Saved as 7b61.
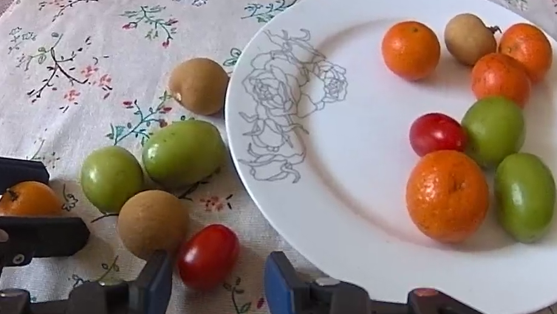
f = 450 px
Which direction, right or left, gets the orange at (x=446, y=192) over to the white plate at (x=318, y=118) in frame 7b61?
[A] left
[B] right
[A]

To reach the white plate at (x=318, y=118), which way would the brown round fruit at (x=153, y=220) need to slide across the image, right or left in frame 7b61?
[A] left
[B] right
[B]

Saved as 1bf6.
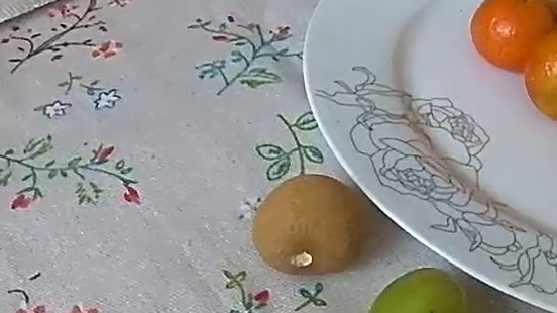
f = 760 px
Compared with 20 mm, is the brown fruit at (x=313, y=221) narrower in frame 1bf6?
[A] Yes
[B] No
[B]

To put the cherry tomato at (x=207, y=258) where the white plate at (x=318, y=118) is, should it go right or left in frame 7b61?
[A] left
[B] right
[B]

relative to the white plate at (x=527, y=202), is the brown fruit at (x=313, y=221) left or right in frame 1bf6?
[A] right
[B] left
[B]

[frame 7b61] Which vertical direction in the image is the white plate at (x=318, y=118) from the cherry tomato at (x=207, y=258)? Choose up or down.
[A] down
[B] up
[B]

